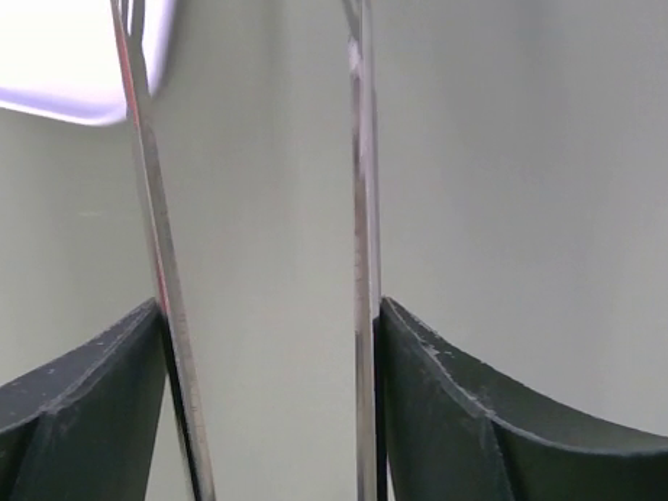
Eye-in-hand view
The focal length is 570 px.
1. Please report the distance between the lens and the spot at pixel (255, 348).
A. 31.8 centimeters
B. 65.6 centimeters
A
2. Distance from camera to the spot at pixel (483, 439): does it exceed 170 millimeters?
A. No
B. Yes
A
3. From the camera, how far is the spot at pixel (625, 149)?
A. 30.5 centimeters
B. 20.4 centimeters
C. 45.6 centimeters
A
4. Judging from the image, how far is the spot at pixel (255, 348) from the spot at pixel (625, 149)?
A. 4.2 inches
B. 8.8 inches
B
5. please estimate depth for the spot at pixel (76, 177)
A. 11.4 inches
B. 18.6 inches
A
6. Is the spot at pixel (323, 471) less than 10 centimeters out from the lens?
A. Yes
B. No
B
